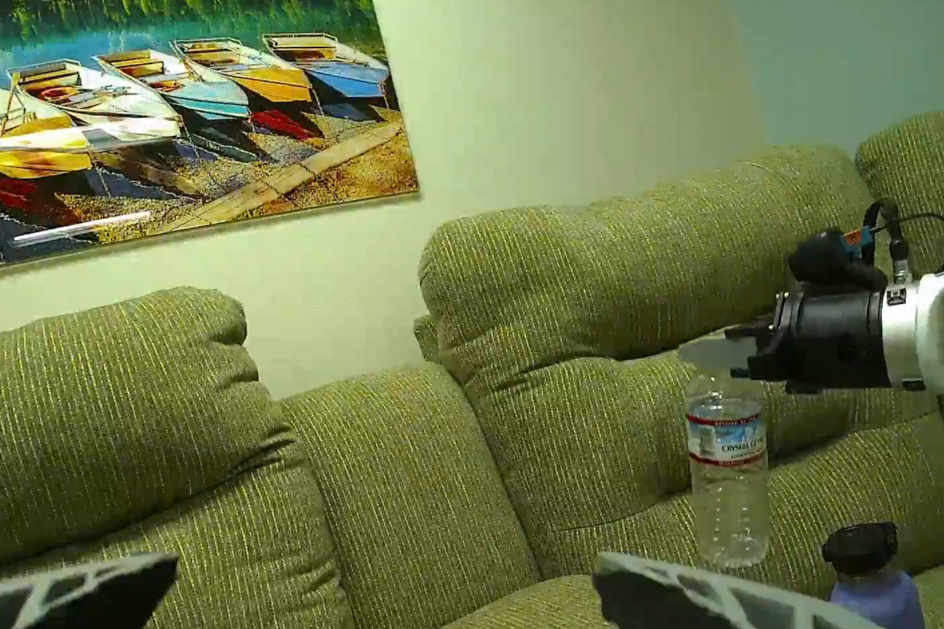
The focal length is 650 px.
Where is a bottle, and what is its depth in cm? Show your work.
Pixel: (724, 411)
Edges: (691, 471), (767, 466)
Span in the image = sqrt((767 - 691)**2 + (471 - 466)**2) = 76 px
Real span ~ 5.9 cm
Distance from the camera = focal length * real span / span in the image = 650 * 5.9 / 76 = 50.5 cm
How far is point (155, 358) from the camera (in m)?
0.713
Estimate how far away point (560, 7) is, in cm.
143.5
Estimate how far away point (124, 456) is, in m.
0.676
